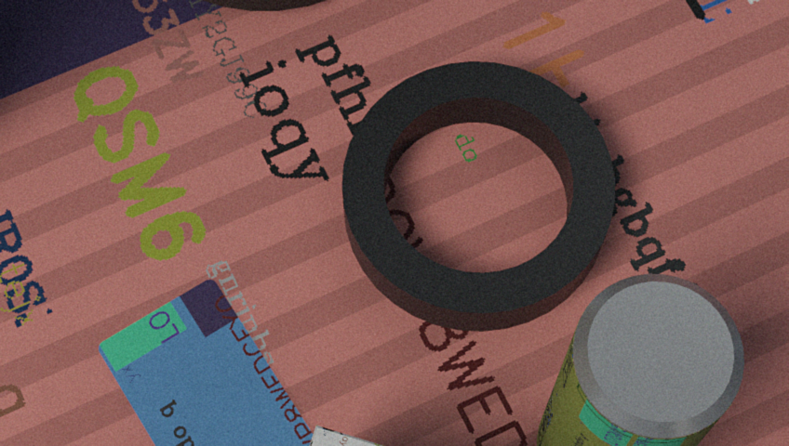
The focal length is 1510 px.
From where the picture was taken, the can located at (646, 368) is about 461 millimeters away.
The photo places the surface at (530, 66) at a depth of 648 millimeters.
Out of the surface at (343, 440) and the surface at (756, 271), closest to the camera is the surface at (343, 440).
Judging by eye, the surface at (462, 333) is 604 millimeters from the camera.
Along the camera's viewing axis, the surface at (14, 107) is 641 millimeters out.
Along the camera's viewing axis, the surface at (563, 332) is 605 millimeters out.
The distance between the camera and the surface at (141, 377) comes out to 597 millimeters.
